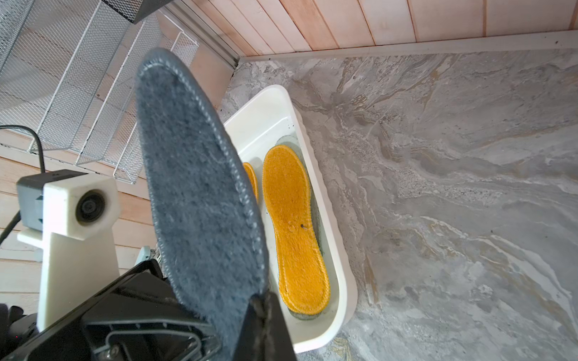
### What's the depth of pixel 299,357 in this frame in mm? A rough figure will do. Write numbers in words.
Three hundred seventeen millimetres

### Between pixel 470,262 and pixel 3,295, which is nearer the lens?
Pixel 470,262

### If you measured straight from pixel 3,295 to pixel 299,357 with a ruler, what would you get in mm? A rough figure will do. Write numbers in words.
Six hundred sixty millimetres

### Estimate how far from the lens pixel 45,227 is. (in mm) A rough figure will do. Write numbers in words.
One hundred eighteen millimetres

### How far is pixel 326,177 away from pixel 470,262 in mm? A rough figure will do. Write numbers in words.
One hundred eighty-three millimetres

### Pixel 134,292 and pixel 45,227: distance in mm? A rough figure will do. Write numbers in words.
Fifty-eight millimetres

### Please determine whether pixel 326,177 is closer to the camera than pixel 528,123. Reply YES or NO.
NO

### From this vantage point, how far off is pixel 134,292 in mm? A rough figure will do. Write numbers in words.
One hundred thirty-three millimetres

